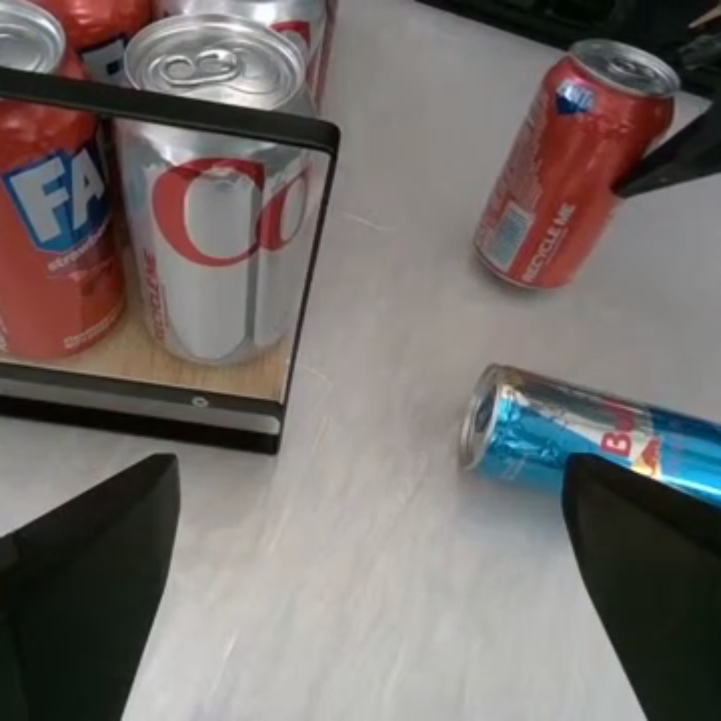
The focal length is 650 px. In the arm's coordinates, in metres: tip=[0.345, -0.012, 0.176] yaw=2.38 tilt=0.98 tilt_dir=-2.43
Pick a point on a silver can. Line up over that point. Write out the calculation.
Silver can: pixel (213, 187)
Going straight down, the gripper lands at: (265, 682)
Gap right in the image ≈ -0.034 m
Gap up in the image ≈ 0.107 m
Image right, in the arm's axes = (cos(yaw), sin(yaw)) = (cos(2.38), sin(2.38)) = (-0.724, 0.690)
Image up, in the arm's axes = (-sin(yaw), cos(yaw)) = (-0.690, -0.724)
Move = gap right * image right + gap up * image up = -0.034 * (-0.724, 0.690) + 0.107 * (-0.690, -0.724) = (-0.049, -0.101) m
Target = tip + move = (0.345, -0.012) + (-0.049, -0.101) = (0.296, -0.113) m
Length of the move = sqrt((-0.049)^2 + (-0.101)^2) = 0.112 m
Lined up already (within 0.02 m)? 0.112 >= 0.02, so no
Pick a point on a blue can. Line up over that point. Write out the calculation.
Blue can: pixel (537, 419)
Going straight down, the gripper lands at: (265, 682)
Gap right in the image ≈ 0.107 m
Gap up in the image ≈ 0.096 m
Image right, in the arm's axes = (cos(yaw), sin(yaw)) = (cos(2.38), sin(2.38)) = (-0.724, 0.690)
Image up, in the arm's axes = (-sin(yaw), cos(yaw)) = (-0.690, -0.724)
Move = gap right * image right + gap up * image up = 0.107 * (-0.724, 0.690) + 0.096 * (-0.690, -0.724) = (-0.144, 0.004) m
Target = tip + move = (0.345, -0.012) + (-0.144, 0.004) = (0.201, -0.008) m
Length of the move = sqrt((-0.144)^2 + 0.004^2) = 0.144 m
Lined up already (within 0.02 m)? 0.144 >= 0.02, so no
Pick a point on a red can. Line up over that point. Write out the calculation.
Red can: pixel (601, 117)
Going straight down, the gripper lands at: (265, 682)
Gap right in the image ≈ 0.127 m
Gap up in the image ≈ 0.206 m
Image right, in the arm's axes = (cos(yaw), sin(yaw)) = (cos(2.38), sin(2.38)) = (-0.724, 0.690)
Image up, in the arm's axes = (-sin(yaw), cos(yaw)) = (-0.690, -0.724)
Move = gap right * image right + gap up * image up = 0.127 * (-0.724, 0.690) + 0.206 * (-0.690, -0.724) = (-0.234, -0.062) m
Target = tip + move = (0.345, -0.012) + (-0.234, -0.062) = (0.111, -0.074) m
Length of the move = sqrt((-0.234)^2 + (-0.062)^2) = 0.242 m
Lined up already (within 0.02 m)? 0.242 >= 0.02, so no
